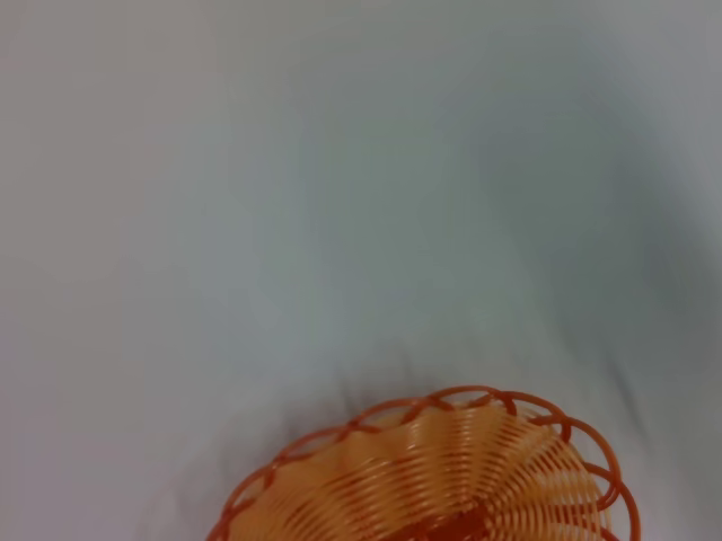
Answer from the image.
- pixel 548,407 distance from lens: 34.1 cm
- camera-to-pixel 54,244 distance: 36.2 cm
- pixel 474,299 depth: 34.9 cm
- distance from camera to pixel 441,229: 35.4 cm
